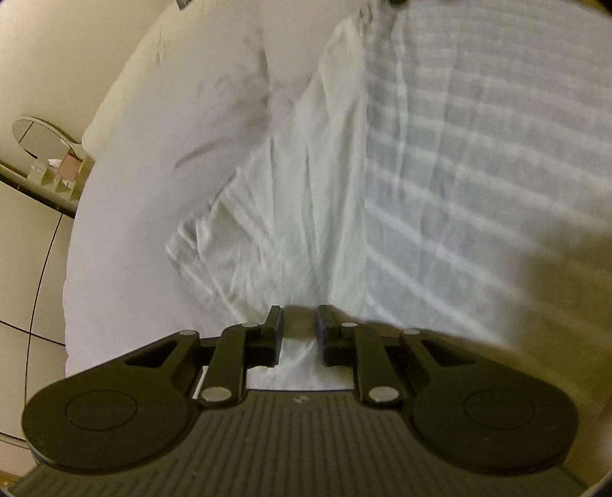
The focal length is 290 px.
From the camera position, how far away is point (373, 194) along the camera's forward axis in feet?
0.448

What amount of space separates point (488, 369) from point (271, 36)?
15.07 inches

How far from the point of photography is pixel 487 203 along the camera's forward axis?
9.9cm

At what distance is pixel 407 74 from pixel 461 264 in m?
0.115

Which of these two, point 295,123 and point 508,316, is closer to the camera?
point 508,316

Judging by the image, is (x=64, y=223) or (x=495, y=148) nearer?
(x=495, y=148)

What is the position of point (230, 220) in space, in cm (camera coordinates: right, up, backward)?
(-4.9, 2.2, -18.7)

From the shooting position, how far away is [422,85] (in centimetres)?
13.1

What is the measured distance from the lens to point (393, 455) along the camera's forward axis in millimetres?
43

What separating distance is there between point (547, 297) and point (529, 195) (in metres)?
0.040

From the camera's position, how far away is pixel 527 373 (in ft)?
0.241

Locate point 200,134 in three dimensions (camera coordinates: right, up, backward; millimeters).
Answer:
(-112, 128, -278)

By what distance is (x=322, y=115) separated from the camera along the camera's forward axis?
0.559ft

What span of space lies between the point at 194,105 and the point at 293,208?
0.264m

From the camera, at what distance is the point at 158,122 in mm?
369

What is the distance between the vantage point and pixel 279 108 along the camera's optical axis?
263mm

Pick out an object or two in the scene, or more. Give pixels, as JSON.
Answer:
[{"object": "tiled floor", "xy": [23, 267]}, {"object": "round mirror", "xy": [41, 141]}]

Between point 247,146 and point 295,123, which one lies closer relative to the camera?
point 295,123
